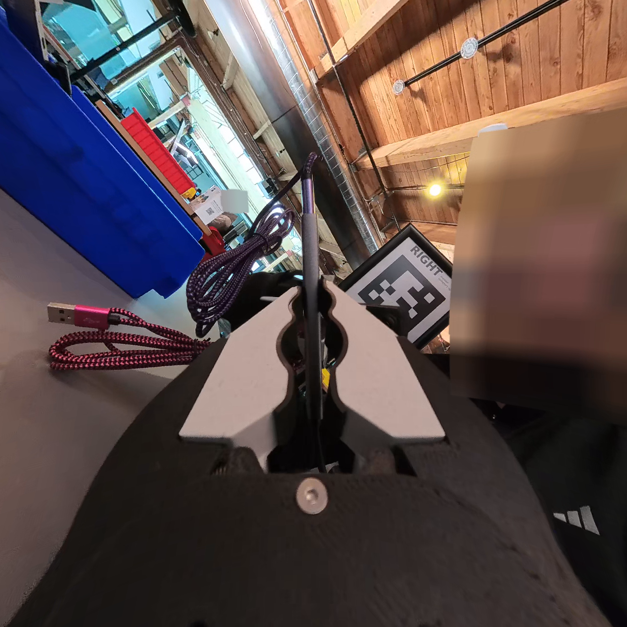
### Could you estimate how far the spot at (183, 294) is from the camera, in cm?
approx. 50.7 centimeters

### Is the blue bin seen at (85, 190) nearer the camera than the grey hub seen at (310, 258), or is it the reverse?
the grey hub

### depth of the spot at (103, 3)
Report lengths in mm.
approx. 4103 millimeters

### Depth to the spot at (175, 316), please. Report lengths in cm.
approx. 39.3 centimeters

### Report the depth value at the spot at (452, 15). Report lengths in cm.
approx. 220.4 centimeters

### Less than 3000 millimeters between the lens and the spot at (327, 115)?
no

